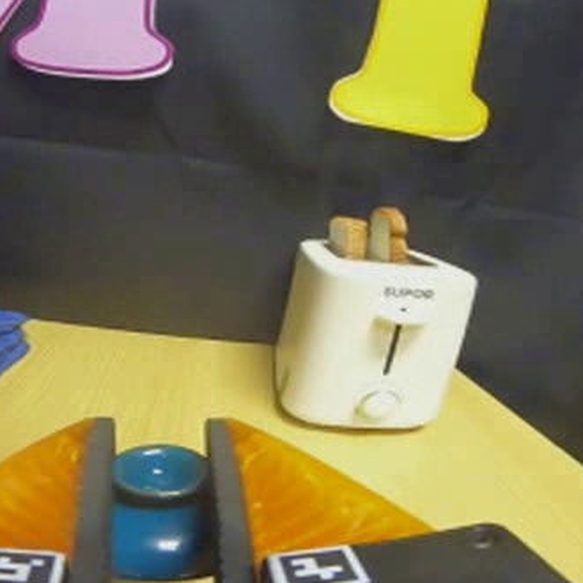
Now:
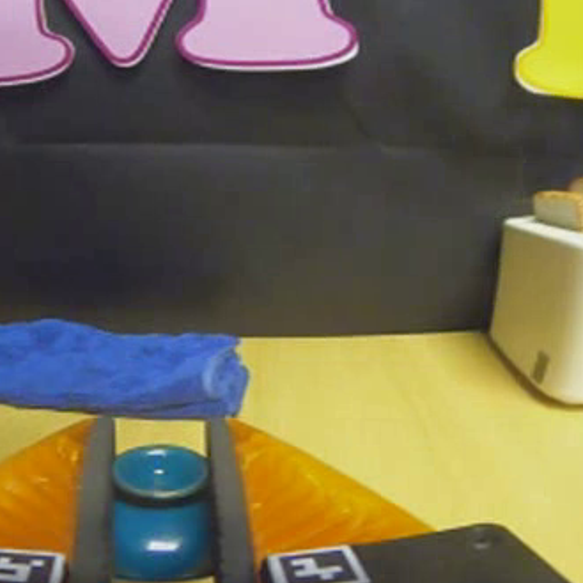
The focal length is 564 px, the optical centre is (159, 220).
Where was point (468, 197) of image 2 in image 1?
[269, 215]
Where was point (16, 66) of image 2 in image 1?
out of view
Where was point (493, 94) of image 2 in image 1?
[307, 119]
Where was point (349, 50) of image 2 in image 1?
[163, 65]
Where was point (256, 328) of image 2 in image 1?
[50, 313]
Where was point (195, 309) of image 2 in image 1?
[3, 289]
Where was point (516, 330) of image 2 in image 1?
[285, 347]
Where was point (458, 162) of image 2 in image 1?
[260, 180]
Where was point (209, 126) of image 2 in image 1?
[29, 124]
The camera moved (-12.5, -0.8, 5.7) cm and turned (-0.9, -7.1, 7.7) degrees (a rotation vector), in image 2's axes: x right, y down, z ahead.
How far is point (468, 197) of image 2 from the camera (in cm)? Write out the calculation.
In image 1: (269, 215)
Lens distortion: too large to triangulate
Depth ≈ 49.9 cm
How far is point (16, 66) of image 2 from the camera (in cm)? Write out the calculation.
In image 1: out of view, so can't triangulate
Depth ≈ 52.3 cm
